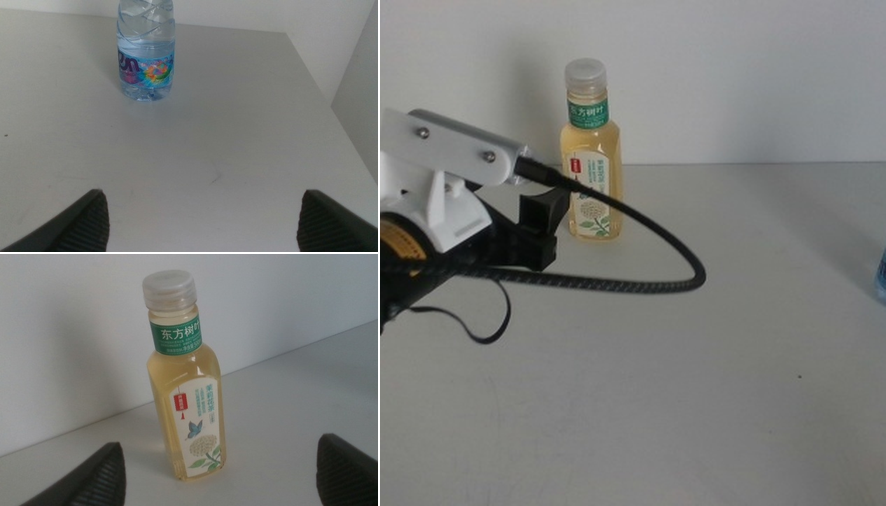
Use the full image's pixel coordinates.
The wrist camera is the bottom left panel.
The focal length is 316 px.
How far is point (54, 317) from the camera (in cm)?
32.9
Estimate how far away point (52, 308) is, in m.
0.324
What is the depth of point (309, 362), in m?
0.486
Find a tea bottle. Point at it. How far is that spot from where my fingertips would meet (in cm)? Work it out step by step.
Where the fingertips would meet: pixel (226, 457), depth: about 11.9 cm
Tea bottle: pixel (183, 380), depth: about 25.3 cm
Forward = object depth - fingertip depth = 25.3 - 11.9 = 13.4 cm
Right of the fingertips: about -3.0 cm
Down from the fingertips: about -3.0 cm
Distance = sqrt(forward^2 + right^2 + down^2) = sqrt(13.4^2 + (-3.0)^2 + (-3.0)^2) = 14.1 cm
